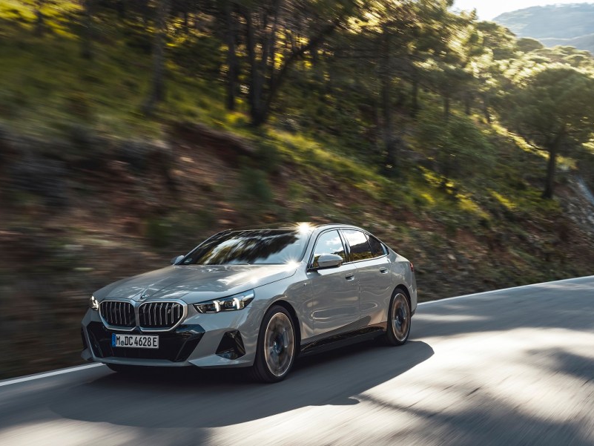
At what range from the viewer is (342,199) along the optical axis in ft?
73.0

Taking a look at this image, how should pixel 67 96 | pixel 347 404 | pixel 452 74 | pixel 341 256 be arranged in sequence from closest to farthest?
pixel 347 404 → pixel 341 256 → pixel 67 96 → pixel 452 74

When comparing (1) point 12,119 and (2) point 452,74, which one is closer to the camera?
(1) point 12,119

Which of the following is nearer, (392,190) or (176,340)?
(176,340)

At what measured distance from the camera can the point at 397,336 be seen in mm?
9038

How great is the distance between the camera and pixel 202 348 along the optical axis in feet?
19.8

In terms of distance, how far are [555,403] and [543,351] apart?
2.61 m

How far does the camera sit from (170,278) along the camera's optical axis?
22.1 feet

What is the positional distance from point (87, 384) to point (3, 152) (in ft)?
22.6

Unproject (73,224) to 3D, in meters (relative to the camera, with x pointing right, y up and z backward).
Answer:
(-3.55, -0.02, -11.60)

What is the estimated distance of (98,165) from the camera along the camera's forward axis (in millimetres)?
14242

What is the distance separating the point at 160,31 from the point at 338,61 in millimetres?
7495

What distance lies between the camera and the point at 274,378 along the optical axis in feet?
21.6

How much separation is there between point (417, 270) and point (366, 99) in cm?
1959

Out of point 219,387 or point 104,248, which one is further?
point 104,248

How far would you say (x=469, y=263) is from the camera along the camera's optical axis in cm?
2236

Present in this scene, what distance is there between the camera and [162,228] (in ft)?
42.5

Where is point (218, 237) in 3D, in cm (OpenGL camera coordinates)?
(-90, -17, -839)

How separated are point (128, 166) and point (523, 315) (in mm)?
8257

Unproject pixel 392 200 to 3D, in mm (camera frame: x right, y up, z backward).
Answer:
(3261, 759, -25074)

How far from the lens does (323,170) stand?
2405 centimetres

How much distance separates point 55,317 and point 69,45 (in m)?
16.5

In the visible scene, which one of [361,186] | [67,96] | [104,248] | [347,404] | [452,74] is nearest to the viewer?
[347,404]
